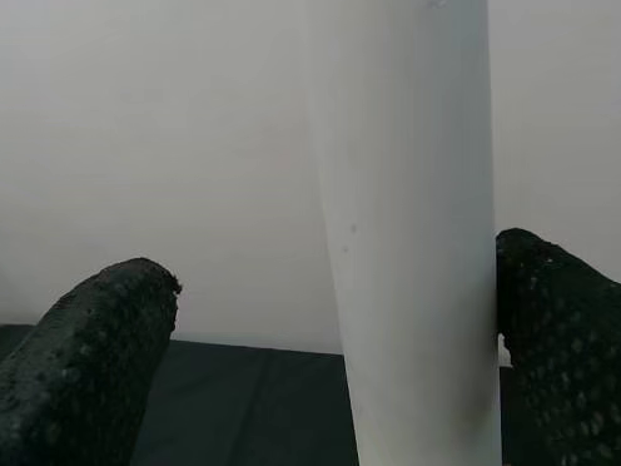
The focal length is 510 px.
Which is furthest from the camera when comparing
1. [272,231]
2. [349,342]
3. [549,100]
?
[272,231]

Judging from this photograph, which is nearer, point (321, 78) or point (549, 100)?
point (321, 78)

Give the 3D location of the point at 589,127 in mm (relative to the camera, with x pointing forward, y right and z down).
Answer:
(403, 218, -83)

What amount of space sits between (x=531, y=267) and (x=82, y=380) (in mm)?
71

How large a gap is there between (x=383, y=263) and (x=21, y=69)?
1.724ft

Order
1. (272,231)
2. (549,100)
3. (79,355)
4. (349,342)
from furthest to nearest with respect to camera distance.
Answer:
(272,231) > (549,100) > (349,342) > (79,355)

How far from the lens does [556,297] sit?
0.08 meters

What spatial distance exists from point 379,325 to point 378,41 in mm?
45

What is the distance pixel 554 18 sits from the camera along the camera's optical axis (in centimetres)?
37.2

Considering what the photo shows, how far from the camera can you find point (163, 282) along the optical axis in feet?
0.31

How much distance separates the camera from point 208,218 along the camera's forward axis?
0.53 meters

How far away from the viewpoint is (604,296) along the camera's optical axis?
7.5cm

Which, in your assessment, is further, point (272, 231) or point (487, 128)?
point (272, 231)

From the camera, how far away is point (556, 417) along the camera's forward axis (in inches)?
3.03

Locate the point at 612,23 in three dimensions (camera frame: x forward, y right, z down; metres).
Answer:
(0.365, 0.215, -0.149)

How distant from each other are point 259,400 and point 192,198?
0.689 feet

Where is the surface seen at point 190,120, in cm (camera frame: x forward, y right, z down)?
(47.7, -11.3, -10.6)

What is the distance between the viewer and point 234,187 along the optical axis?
1.653 feet

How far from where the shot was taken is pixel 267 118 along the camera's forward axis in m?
0.46

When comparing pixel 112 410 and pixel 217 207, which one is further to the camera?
pixel 217 207

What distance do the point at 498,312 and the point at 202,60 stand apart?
1.342 ft

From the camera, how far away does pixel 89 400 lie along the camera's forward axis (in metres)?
0.06

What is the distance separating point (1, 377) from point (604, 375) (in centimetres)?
7.6
